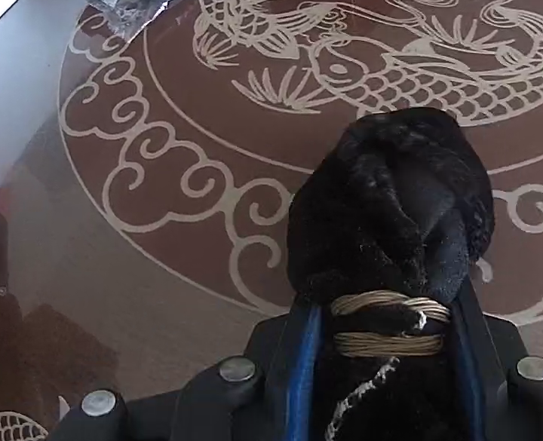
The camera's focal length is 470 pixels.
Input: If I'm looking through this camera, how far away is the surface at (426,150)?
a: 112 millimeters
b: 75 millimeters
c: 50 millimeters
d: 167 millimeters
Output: a: 112 millimeters
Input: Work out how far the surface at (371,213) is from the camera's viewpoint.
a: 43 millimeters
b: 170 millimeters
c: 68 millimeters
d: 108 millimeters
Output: d: 108 millimeters
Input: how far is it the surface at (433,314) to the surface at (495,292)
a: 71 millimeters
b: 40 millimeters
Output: b: 40 millimeters
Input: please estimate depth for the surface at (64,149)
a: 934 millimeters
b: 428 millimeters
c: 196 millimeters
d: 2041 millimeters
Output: c: 196 millimeters
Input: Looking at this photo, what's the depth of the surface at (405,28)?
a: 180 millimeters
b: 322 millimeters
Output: a: 180 millimeters
